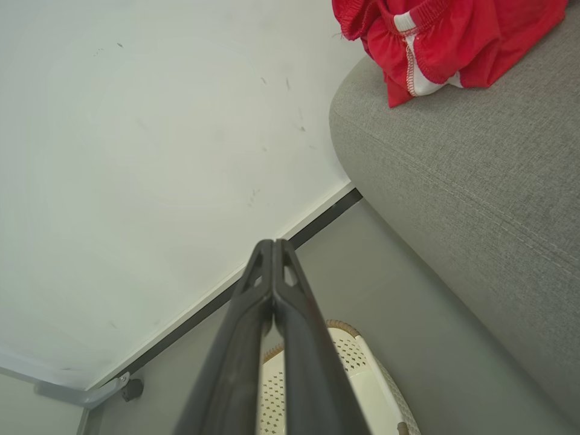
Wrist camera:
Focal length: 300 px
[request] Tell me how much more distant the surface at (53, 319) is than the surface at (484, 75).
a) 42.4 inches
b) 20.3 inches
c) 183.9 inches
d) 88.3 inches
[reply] b
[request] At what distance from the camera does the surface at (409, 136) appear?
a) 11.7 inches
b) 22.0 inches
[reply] a
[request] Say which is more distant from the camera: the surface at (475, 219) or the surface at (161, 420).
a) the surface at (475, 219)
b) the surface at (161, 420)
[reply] b
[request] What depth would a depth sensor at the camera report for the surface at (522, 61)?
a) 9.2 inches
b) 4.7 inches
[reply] a
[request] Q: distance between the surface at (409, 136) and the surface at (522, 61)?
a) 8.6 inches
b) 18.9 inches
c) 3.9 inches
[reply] c
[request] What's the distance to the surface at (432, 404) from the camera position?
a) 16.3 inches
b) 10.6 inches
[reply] a
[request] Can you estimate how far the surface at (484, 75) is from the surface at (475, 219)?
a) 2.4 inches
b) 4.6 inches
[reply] b
